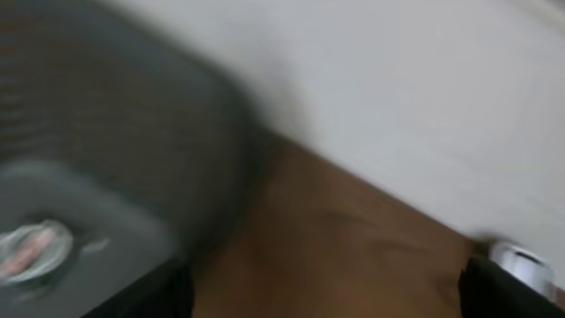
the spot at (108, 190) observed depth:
46.8 cm.
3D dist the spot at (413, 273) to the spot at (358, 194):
14.5 cm.
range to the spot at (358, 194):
62.3 cm.
